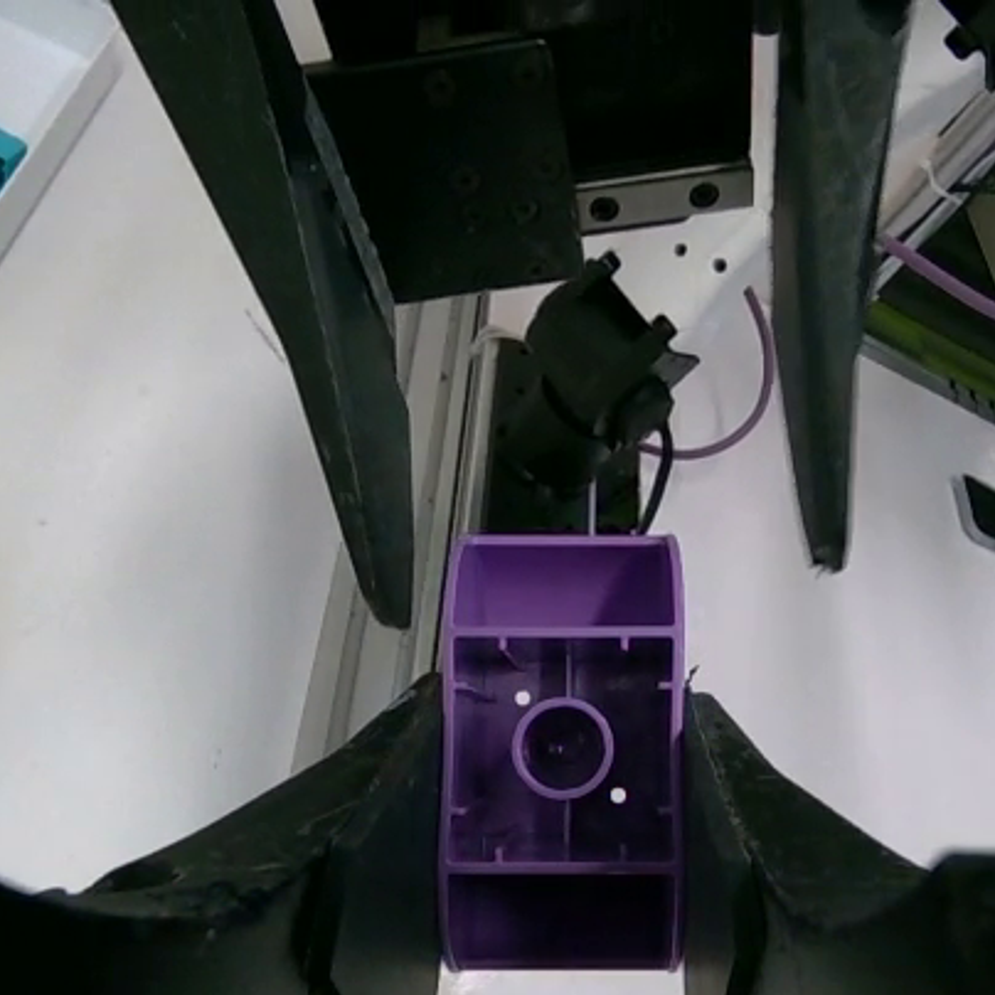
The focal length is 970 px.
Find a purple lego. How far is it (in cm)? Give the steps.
Position in the image: (570, 900)
Opposite edges: (560, 967), (564, 539)
Apparent size = √((564 − 560)² + (967 − 539)²) = 428 px
Actual size ≈ 6.2 cm
Distance = focal length × actual size / apparent size = 970 × 6.2 / 428 = 14.1 cm
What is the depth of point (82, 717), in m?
0.414
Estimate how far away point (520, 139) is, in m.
0.173
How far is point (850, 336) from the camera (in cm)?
14.3
